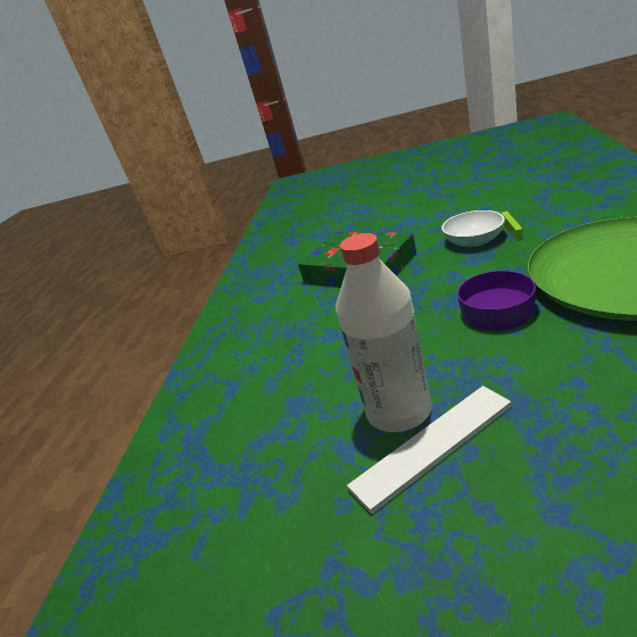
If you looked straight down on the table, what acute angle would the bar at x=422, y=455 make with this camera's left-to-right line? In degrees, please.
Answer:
33 deg
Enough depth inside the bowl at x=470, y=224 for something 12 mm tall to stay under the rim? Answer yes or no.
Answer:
Yes
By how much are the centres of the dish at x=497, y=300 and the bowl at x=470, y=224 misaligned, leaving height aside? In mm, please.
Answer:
198 mm
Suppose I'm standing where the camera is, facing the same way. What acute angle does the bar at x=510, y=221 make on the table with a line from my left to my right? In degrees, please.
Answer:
89 deg
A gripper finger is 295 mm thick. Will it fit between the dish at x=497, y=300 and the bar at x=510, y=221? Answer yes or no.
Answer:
No
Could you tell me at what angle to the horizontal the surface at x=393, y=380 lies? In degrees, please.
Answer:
90 deg
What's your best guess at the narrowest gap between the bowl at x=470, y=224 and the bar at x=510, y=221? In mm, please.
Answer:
9 mm
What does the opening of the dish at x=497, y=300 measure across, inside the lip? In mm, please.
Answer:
81 mm
